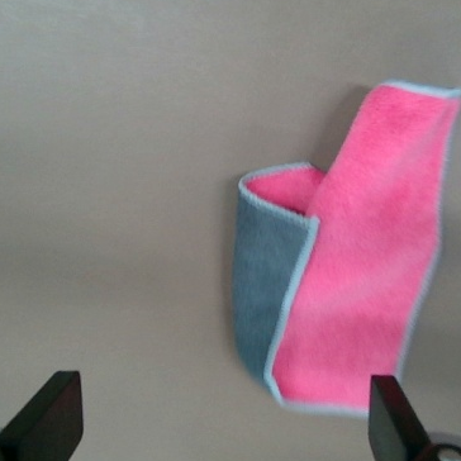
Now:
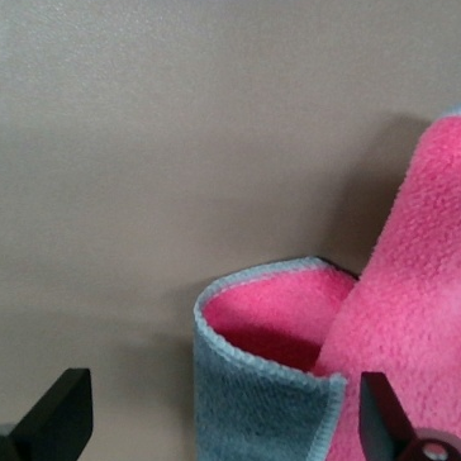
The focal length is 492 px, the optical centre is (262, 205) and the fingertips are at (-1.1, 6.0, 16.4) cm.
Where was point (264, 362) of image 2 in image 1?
[277, 208]
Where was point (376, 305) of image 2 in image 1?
[338, 181]
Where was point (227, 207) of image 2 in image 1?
[259, 131]
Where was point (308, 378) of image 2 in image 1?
[300, 217]
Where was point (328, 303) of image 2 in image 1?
[312, 186]
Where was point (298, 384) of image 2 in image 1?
[294, 221]
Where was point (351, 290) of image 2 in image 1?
[325, 176]
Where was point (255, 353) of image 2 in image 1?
[272, 204]
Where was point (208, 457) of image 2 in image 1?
[240, 268]
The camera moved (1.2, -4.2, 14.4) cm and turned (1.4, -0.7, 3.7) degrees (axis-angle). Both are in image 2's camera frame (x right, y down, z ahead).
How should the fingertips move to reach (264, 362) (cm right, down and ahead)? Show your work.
Same point in image 1: (277, 208)
Lens distortion: small
With the camera's turn undone = (277, 208) rotated by (-1.4, 0.7, -3.7) degrees = (284, 219)
Parallax in y = 219 - 362 = -143 px
Pixels from centre = 219 - 205 = 14 px
Depth = (focal length * move down - pixels from centre * move ahead) / parallax = (492 * (-4.2) - 14 * 14.4) / (-143) = (-2066.4 - 201.6) / (-143) = -2268 / (-143) = 15.9 cm
Right of the camera = (x - centre x) * depth / focal length = (264 - 262) * 15.9 / 492 = 0.1 cm
Down from the camera = (y - centre y) * depth / focal length = (362 - 205) * 15.9 / 492 = 5.1 cm
From the fingertips = (right, down, depth) - fingertips = (0.1, 5.1, 15.9) - (-1.1, 6.0, 16.4) = (1.2, -0.9, -0.5) cm
Between the fingers? yes
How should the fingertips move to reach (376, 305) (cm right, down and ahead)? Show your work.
Same point in image 1: (338, 181)
Lens distortion: small
With the camera's turn undone = (338, 181) rotated by (-1.4, 0.7, -3.7) degrees = (343, 188)
Parallax in y = 188 - 305 = -117 px
Pixels from centre = 188 - 205 = -17 px
Depth = (focal length * move down - pixels from centre * move ahead) / parallax = (492 * (-4.2) - (-17) * 14.4) / (-117) = (-2066.4 - (-244.8)) / (-117) = -1821.6 / (-117) = 15.6 cm
Right of the camera = (x - centre x) * depth / focal length = (376 - 262) * 15.6 / 492 = 3.6 cm
Down from the camera = (y - centre y) * depth / focal length = (305 - 205) * 15.6 / 492 = 3.2 cm
From the fingertips = (right, down, depth) - fingertips = (3.6, 3.2, 15.6) - (-1.1, 6.0, 16.4) = (4.7, -2.8, -0.8) cm
Between the fingers? no
